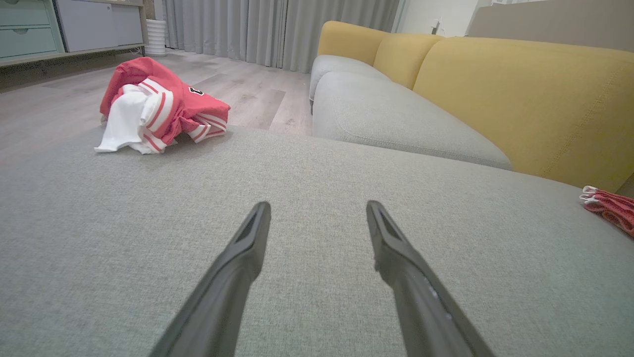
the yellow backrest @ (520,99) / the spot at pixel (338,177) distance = 82.3 cm
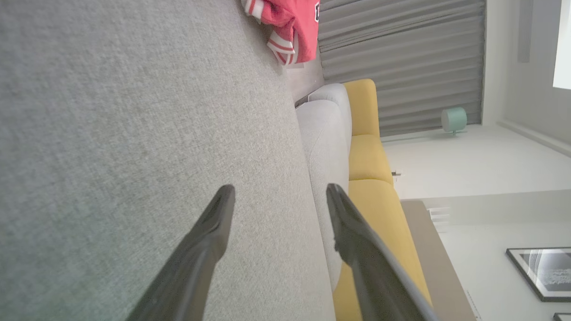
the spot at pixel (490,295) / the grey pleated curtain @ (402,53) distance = 304.5 cm
